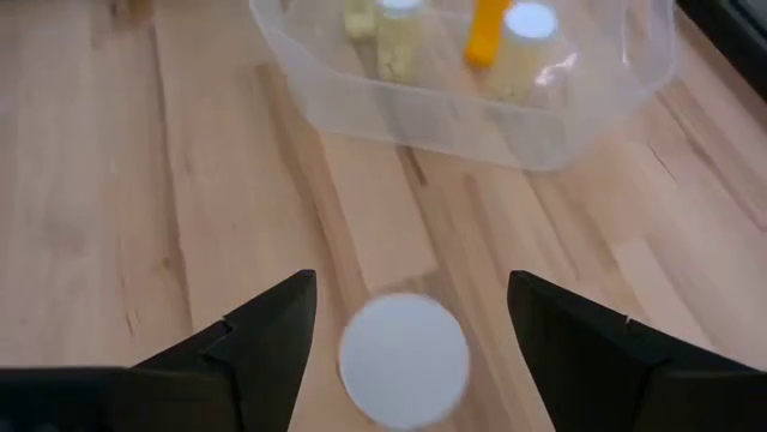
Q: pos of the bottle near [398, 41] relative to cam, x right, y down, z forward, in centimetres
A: [1.1, -10.7, 23.5]
